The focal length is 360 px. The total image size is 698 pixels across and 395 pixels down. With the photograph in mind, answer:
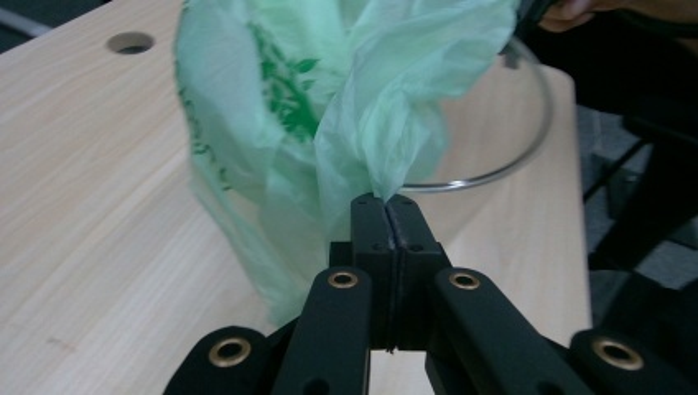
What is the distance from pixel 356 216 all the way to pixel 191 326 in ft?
0.614

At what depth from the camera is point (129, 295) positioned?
23.7 centimetres

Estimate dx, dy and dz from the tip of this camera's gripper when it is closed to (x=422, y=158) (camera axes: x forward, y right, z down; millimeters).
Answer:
(14, 16, -21)

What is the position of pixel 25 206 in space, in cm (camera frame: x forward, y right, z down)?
(26.6, -24.3, 0.7)

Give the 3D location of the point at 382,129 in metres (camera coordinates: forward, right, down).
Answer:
(0.111, 0.010, -0.021)

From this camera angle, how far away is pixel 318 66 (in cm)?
16.3

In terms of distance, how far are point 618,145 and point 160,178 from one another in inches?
71.74

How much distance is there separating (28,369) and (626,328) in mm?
509

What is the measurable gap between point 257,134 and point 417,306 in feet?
0.252

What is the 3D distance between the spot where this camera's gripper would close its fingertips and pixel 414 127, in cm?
3.2

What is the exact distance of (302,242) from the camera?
0.513 ft

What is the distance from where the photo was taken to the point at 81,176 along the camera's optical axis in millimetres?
289

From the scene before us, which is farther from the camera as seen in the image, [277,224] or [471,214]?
[471,214]

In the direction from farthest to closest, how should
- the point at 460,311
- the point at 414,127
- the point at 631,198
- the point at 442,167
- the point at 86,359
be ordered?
the point at 631,198, the point at 442,167, the point at 86,359, the point at 414,127, the point at 460,311

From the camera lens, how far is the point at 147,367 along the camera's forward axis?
0.697 feet

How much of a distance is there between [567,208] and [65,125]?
0.471 metres

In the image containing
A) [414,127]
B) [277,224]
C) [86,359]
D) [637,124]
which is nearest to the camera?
[414,127]

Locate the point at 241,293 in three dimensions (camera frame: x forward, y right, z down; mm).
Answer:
(248, -75, 67)

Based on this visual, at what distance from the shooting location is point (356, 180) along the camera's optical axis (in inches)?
4.56

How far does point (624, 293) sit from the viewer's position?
0.406 meters

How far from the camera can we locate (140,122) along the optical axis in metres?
0.334

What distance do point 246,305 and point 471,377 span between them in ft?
0.698

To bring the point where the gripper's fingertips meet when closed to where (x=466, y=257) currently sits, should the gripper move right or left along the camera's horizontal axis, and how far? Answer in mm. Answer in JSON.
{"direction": "right", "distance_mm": 86}

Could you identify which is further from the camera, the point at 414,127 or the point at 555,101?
the point at 555,101

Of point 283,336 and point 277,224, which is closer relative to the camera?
point 283,336

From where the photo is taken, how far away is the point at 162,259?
0.255 meters

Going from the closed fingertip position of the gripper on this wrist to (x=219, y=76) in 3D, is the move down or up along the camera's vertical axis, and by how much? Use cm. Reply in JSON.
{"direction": "up", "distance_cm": 4.9}
